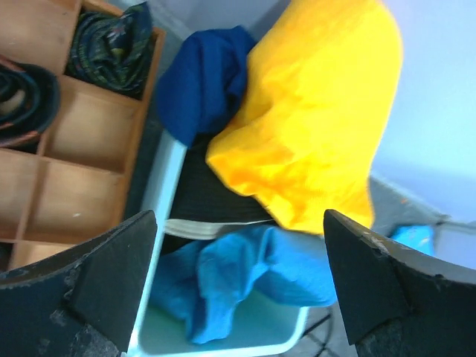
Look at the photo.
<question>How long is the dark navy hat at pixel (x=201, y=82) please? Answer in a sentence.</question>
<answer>I'd say 114 mm.</answer>
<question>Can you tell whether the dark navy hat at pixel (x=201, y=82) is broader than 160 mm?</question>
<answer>no</answer>
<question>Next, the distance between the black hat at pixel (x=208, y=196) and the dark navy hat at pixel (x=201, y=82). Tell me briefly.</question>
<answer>~104 mm</answer>
